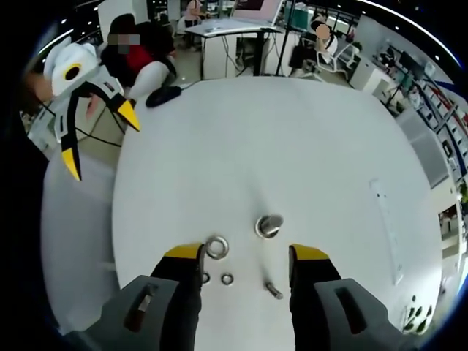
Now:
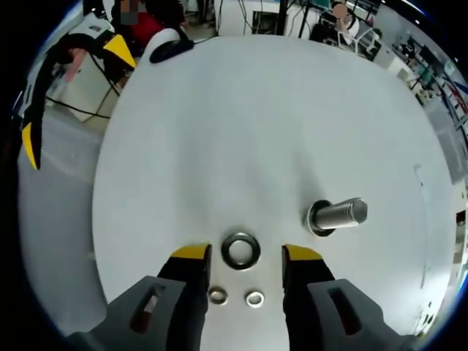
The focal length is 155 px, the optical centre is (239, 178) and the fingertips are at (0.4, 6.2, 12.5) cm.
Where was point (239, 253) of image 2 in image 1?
[215, 248]
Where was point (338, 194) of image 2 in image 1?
[287, 208]
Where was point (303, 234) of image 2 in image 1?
[254, 237]
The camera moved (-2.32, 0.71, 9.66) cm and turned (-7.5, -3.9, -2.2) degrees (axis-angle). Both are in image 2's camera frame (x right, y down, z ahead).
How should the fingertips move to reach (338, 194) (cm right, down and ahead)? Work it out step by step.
In image 1: (287, 208)
Lens distortion: too large to triangulate
Depth: about 14.8 cm
Right of the camera: about 11.1 cm
Down from the camera: about 1.8 cm
Offset = (right, down, depth) - fingertips = (11.1, 1.8, 14.8) - (0.4, 6.2, 12.5) = (10.7, -4.4, 2.3) cm
Between the fingers? no
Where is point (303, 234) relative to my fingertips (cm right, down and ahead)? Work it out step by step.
In image 1: (254, 237)
Lens distortion: too large to triangulate
Depth: about 13.6 cm
Right of the camera: about 6.2 cm
Down from the camera: about 5.4 cm
Offset = (right, down, depth) - fingertips = (6.2, 5.4, 13.6) - (0.4, 6.2, 12.5) = (5.8, -0.8, 1.1) cm
Between the fingers? no
